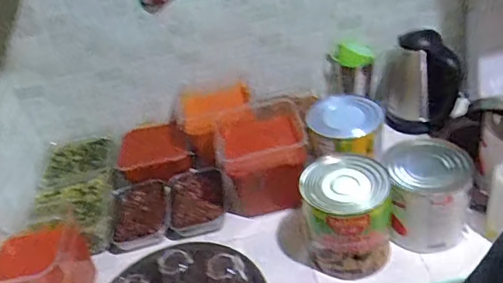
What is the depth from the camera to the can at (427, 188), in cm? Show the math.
Opposite edges: (427, 137), (427, 252)
Real span across the view ≈ 21.9 cm
Apparent span = 252 − 137 = 115 px
Focal length ≈ 460 px
Distance from the camera = focal length × real span ÷ apparent span = 460 × 21.9 ÷ 115 = 87.6 cm
